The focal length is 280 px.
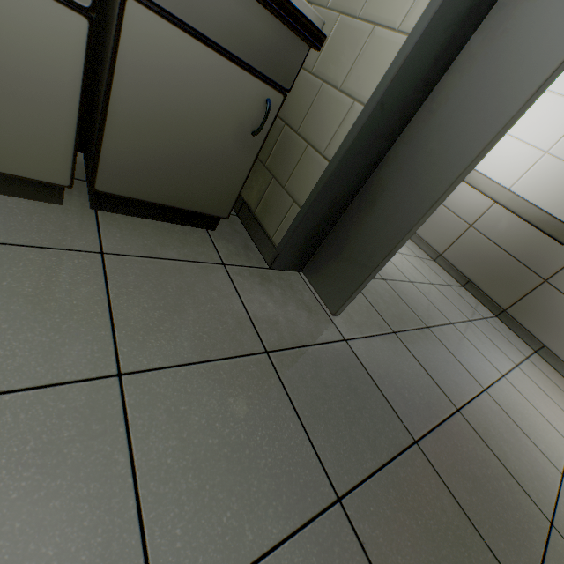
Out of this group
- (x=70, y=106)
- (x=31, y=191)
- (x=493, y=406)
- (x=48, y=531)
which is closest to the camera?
(x=48, y=531)

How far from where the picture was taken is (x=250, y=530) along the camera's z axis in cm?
65

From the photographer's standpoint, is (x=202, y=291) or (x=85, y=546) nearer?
(x=85, y=546)

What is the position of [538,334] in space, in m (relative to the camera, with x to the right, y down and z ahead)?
(2.83, 0.58, 3.10)

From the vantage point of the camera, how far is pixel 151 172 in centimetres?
113

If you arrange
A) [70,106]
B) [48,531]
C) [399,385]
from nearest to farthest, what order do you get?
[48,531]
[70,106]
[399,385]

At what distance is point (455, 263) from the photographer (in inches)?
148

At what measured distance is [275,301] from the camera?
4.43 feet

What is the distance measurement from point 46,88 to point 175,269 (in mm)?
664

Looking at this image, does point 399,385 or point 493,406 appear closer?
point 399,385

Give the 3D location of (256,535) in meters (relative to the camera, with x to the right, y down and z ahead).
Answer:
(-0.06, 0.58, 0.65)

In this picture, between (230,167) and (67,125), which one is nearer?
(67,125)

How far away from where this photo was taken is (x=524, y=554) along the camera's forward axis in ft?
3.28

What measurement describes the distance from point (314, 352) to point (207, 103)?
107 cm

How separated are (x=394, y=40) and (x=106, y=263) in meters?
1.35

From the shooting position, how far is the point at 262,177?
167cm

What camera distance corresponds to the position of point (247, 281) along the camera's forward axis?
1.35 meters

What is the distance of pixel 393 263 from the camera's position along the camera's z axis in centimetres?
284

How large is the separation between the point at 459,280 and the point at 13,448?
13.9 feet

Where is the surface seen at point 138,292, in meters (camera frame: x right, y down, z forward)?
(-0.50, 0.04, 0.99)

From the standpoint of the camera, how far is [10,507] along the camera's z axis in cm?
50

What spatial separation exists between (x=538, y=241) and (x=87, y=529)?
424 cm

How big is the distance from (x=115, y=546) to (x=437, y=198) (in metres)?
1.40
